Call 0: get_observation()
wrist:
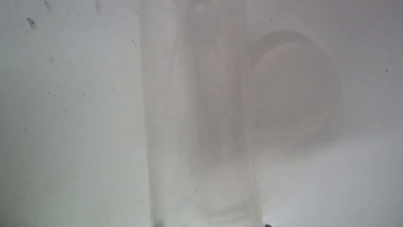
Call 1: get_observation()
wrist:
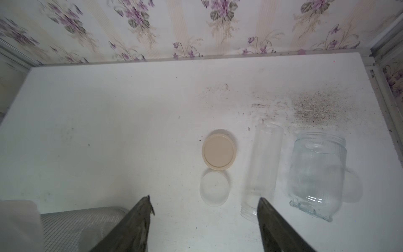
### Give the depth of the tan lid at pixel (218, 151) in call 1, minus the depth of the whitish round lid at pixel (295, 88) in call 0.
0.208m

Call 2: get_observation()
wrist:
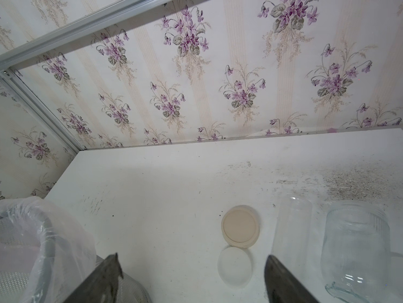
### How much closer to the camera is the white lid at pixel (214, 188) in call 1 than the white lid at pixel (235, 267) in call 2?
0.050m

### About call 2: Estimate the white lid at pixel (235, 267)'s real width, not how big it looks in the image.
About 0.068m

